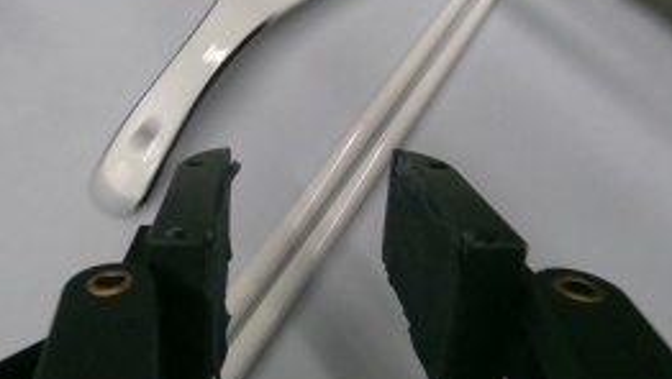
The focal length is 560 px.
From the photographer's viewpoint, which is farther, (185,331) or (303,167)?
(303,167)

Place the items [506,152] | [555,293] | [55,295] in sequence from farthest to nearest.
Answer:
[506,152] > [55,295] > [555,293]

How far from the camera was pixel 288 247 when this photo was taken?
0.471 ft

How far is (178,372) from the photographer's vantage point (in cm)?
6.8

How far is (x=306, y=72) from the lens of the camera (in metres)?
0.16

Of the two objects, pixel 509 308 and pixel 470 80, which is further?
pixel 470 80

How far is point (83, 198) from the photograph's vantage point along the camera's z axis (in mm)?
145

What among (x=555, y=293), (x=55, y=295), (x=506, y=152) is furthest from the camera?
(x=506, y=152)

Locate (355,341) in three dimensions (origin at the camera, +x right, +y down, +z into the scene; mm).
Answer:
(4, 36, 136)

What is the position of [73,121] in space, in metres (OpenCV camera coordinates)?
(-0.077, -0.020, 0.154)

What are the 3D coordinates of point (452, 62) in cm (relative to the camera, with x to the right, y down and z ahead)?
(3.4, -3.8, 16.8)

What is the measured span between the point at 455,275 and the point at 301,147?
90 millimetres

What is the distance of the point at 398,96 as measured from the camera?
0.16 meters

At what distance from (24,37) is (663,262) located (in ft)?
0.62

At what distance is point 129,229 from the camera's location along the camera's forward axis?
14.2cm

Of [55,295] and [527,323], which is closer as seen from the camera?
[527,323]

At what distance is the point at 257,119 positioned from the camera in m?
0.16

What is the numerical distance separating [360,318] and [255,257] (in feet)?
0.10

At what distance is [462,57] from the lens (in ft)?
0.56

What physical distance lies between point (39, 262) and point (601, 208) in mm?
145

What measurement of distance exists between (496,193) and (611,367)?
0.325 feet

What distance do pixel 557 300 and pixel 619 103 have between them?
11.9 centimetres

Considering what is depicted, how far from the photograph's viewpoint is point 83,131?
15.2 cm
